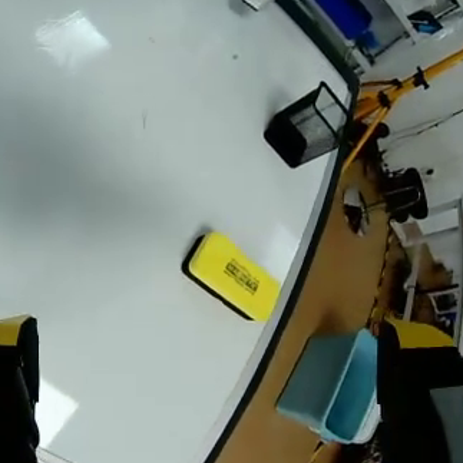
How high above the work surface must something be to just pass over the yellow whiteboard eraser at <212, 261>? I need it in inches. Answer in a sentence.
Its top is 1.1 inches up.
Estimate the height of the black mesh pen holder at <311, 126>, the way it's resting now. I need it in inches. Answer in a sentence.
It stands 3.8 inches high.
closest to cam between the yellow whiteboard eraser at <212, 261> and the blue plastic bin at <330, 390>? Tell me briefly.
the yellow whiteboard eraser
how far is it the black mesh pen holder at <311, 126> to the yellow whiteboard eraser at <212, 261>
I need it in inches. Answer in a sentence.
I'd say 8.6 inches.
